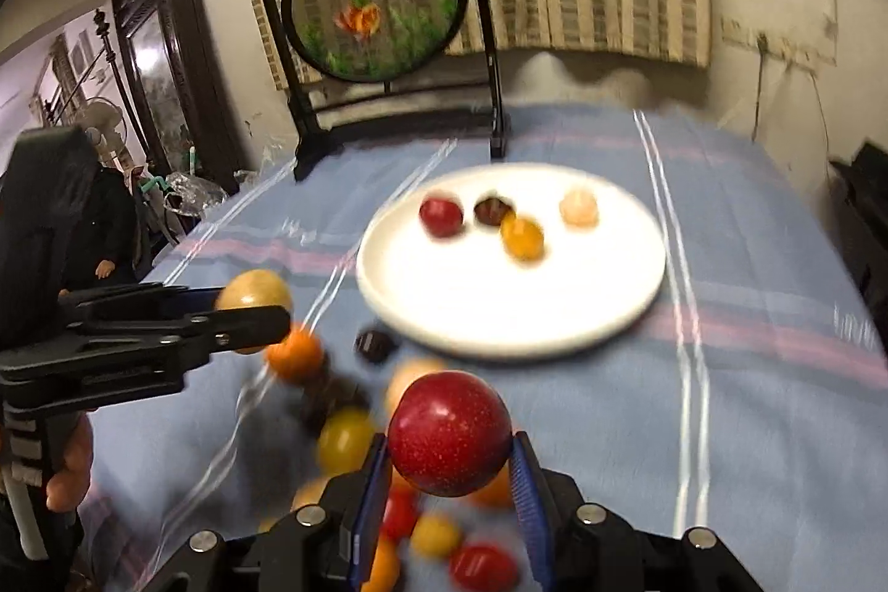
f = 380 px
What's the grasp width for the red plum? Use cm. No need to be exact.
Answer:
4 cm
Could you estimate how far the plate is from the camera? Use cm. No need to be exact.
Answer:
29 cm
For this image, determine the depth of the golden fruit. Use cm. No need to be exact.
Answer:
16 cm
